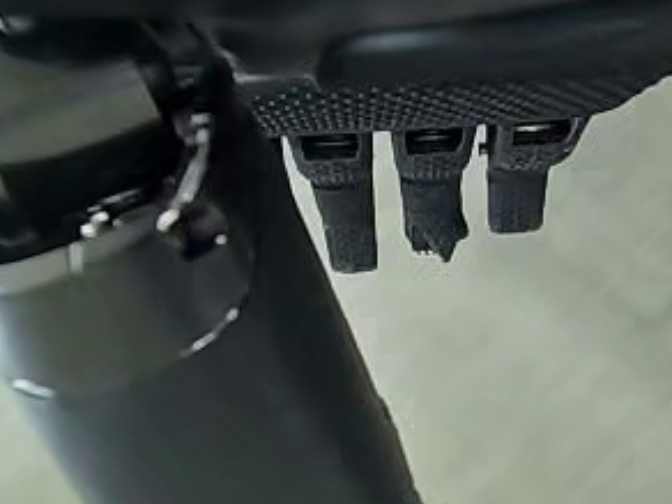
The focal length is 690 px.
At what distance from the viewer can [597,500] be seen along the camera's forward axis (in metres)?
0.624

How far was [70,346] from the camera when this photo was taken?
63 mm

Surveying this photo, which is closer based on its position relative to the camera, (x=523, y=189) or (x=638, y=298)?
(x=523, y=189)

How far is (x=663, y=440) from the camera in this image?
23.71 inches

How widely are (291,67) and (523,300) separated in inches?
24.92

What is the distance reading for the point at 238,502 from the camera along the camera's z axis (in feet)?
0.247

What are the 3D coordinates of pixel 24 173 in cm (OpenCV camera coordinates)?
(-2.7, -0.7, 6.2)

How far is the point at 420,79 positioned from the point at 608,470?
643mm

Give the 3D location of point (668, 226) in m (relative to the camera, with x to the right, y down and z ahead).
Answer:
(0.289, -0.021, 0.611)

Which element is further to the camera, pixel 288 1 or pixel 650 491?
pixel 650 491

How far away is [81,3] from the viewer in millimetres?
55

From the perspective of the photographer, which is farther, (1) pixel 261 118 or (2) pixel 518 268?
(2) pixel 518 268

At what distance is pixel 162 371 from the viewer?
6.5 centimetres

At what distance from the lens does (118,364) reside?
64 millimetres

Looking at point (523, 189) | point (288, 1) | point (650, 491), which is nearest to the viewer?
point (288, 1)

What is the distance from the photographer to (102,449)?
0.227ft

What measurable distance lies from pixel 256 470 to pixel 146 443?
0.49 inches

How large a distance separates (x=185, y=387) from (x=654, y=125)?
63.9cm

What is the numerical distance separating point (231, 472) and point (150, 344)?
19 mm

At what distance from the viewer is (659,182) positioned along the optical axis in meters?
0.616

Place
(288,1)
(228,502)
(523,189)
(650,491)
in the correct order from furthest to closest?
1. (650,491)
2. (523,189)
3. (228,502)
4. (288,1)

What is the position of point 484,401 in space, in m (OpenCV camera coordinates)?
(0.146, 0.149, 0.677)
